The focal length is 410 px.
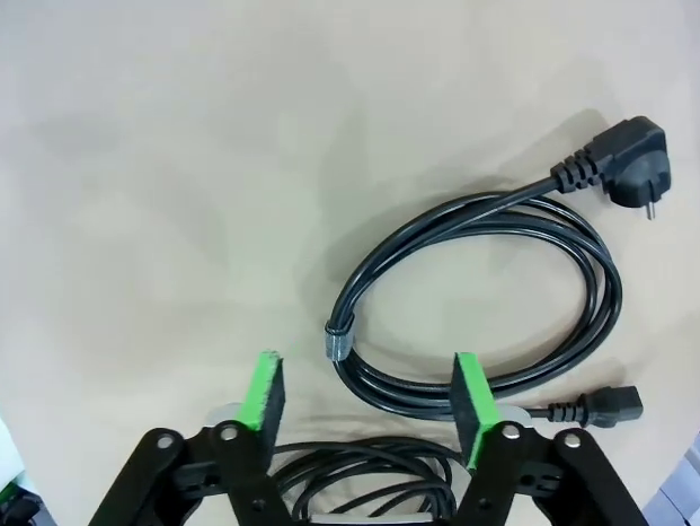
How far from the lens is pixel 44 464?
237 mm

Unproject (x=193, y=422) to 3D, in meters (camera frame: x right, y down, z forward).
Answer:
(-0.091, 0.092, 0.214)

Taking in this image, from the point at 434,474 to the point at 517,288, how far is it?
4.66 inches

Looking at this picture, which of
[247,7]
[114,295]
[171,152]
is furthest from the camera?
[114,295]

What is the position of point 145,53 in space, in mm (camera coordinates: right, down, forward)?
(-88, -90, 146)

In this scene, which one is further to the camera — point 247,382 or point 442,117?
point 247,382

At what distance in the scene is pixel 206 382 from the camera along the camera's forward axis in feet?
0.667

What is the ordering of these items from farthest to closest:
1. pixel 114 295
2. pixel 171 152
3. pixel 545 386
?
pixel 545 386, pixel 114 295, pixel 171 152

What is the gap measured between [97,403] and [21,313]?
73mm

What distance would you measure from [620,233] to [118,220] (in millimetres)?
246

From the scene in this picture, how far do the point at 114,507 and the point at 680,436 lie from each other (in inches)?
14.99

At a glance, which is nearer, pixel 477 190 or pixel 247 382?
pixel 477 190

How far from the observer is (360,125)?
6.30 inches

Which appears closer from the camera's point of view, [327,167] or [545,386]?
[327,167]

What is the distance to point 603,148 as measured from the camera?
0.462 ft

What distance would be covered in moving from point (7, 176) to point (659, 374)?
1.353ft

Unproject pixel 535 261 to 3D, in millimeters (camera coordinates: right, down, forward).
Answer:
(88, -1, 182)

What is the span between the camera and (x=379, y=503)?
0.779 feet

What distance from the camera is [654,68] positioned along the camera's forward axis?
0.147 metres

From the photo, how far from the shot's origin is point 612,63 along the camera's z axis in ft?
0.485

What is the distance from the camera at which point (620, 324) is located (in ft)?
0.645

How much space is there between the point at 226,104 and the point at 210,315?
0.098 m

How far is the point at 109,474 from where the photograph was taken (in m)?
0.235
